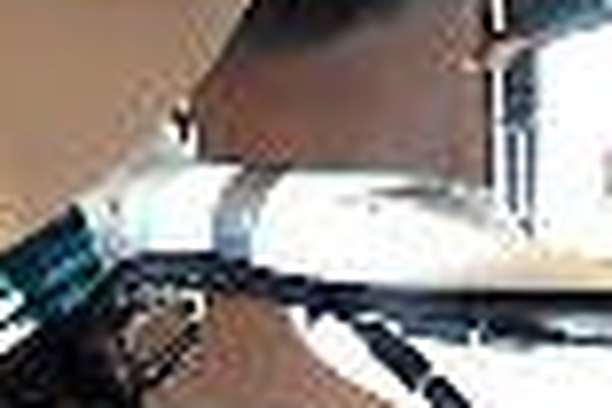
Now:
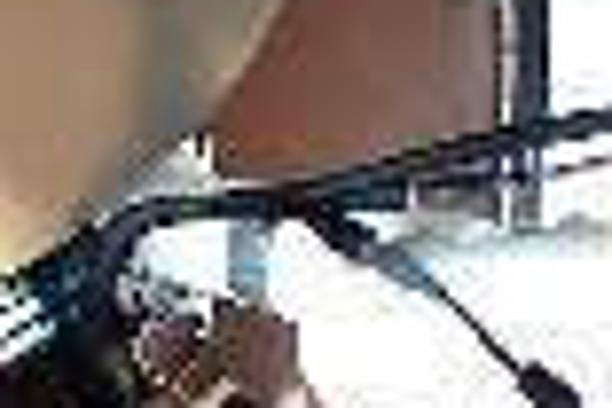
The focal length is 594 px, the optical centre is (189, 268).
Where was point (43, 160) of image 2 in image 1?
[21, 155]
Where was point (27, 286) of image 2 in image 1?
[10, 277]
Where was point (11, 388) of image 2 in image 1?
[2, 381]
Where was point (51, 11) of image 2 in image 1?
[20, 1]
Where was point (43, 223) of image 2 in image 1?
[24, 216]
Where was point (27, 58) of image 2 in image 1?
out of view
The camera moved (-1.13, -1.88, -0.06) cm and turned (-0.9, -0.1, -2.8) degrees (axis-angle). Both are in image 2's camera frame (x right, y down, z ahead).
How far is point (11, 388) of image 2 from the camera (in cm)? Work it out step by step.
Match in image 1: (2, 381)
Lens distortion: too large to triangulate
Estimated depth ≈ 47.4 cm
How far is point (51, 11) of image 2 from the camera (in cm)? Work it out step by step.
Match in image 1: (20, 1)
Lens distortion: too large to triangulate
Estimated depth ≈ 33.8 cm
